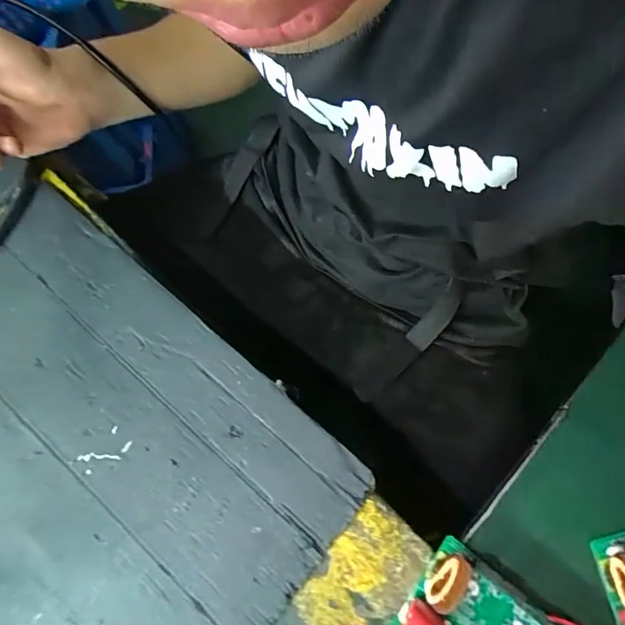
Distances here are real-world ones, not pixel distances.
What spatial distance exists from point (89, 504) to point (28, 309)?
166mm

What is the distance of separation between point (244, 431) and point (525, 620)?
0.25m

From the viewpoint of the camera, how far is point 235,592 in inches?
13.85

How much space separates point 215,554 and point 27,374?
0.670 feet

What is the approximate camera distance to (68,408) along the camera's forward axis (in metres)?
0.39

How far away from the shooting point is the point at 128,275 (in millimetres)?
411

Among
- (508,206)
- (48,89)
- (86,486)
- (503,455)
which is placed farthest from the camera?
(503,455)

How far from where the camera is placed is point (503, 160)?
22.8 centimetres

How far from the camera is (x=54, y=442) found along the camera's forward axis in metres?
0.39

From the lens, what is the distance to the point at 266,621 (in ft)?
1.13

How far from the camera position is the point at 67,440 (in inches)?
15.31

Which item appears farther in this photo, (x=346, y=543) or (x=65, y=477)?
(x=65, y=477)

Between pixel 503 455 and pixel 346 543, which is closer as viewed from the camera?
pixel 346 543

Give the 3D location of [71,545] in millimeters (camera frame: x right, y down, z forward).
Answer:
(-172, 170, 377)

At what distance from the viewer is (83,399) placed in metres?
0.39

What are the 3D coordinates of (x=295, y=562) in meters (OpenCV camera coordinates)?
(-0.007, 0.181, 0.349)

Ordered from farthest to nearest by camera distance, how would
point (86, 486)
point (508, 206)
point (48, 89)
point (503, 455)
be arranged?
point (503, 455), point (86, 486), point (48, 89), point (508, 206)

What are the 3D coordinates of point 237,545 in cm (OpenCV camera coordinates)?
(-5.0, 17.0, 35.9)

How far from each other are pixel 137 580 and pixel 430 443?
0.943 feet

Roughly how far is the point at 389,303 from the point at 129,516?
0.28 metres

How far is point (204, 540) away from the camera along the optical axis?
1.195 ft

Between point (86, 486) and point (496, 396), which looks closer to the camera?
point (86, 486)

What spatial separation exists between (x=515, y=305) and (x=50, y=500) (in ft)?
1.44
